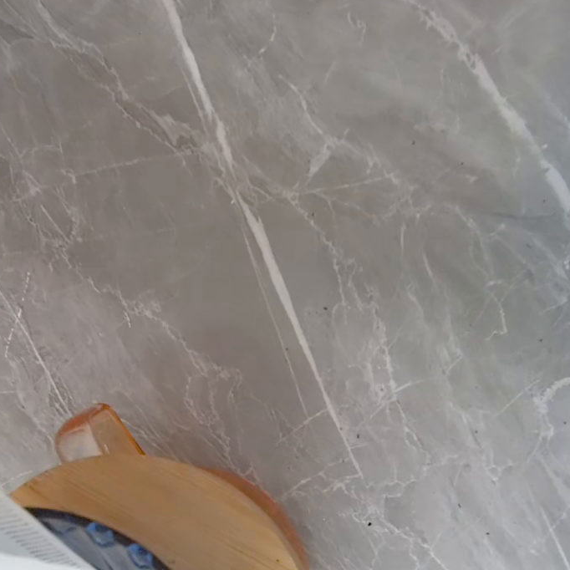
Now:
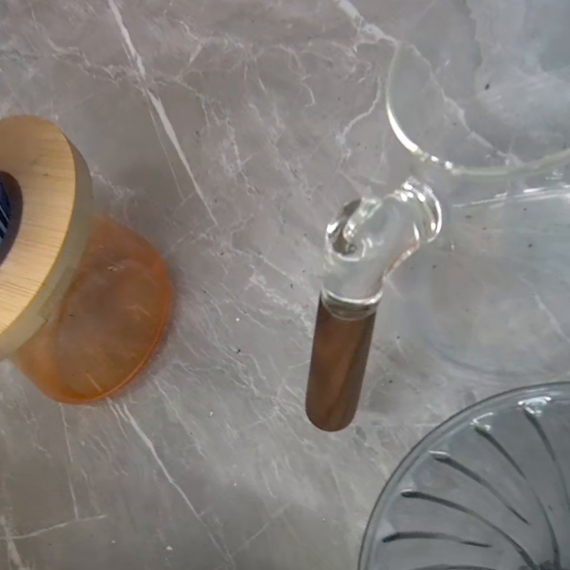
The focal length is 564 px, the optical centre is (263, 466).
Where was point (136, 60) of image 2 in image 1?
[215, 126]
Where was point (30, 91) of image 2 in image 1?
[12, 101]
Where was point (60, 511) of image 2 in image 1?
out of view
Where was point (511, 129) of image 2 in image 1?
out of view
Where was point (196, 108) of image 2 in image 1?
[324, 265]
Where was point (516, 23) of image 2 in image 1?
out of view
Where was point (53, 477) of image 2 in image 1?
out of view
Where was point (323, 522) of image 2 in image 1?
out of view
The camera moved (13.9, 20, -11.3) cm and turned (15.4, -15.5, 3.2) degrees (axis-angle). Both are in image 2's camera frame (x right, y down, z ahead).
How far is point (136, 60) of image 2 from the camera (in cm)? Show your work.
Match in image 1: (215, 126)
Lens distortion: small, but non-square pixels can throw off triangulation
Depth ≈ 40.6 cm
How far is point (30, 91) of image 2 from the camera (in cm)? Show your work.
Match in image 1: (12, 101)
Lens distortion: small, but non-square pixels can throw off triangulation
Depth ≈ 45.0 cm
